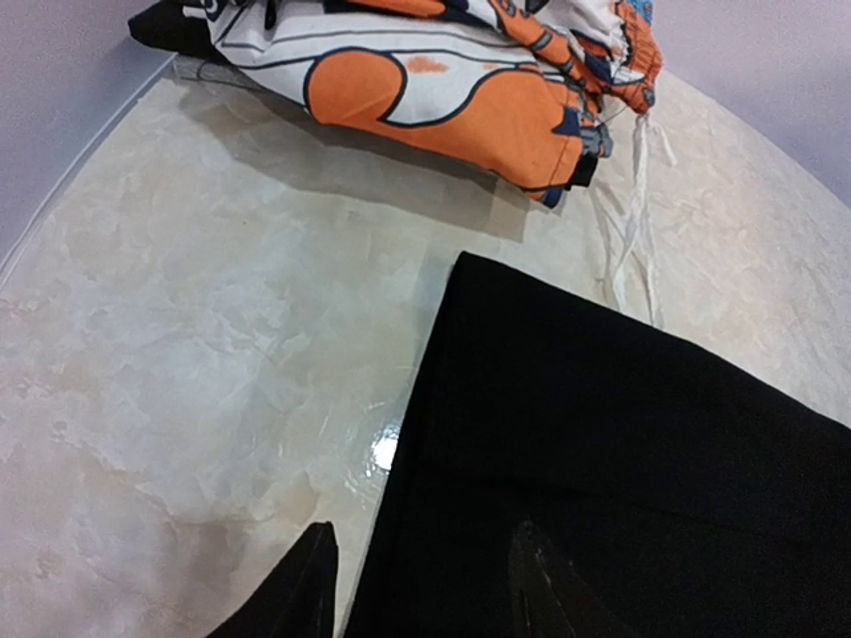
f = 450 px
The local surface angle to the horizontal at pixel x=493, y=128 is 34°.
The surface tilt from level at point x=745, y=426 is 1°.
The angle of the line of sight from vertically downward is 27°.
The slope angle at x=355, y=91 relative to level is 50°.
